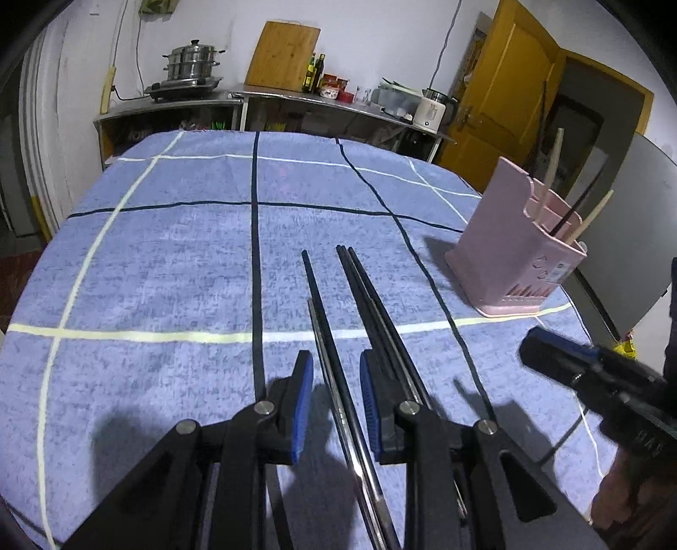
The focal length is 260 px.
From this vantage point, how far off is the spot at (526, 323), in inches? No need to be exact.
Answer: It's about 10 inches away.
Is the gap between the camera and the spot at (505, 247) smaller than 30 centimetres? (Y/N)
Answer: Y
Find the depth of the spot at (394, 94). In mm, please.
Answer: The depth is 1124 millimetres.
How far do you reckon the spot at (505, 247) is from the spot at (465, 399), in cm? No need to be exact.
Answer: Best guess: 14 centimetres.
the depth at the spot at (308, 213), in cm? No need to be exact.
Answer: The depth is 27 centimetres.
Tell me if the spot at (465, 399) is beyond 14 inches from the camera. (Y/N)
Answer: N
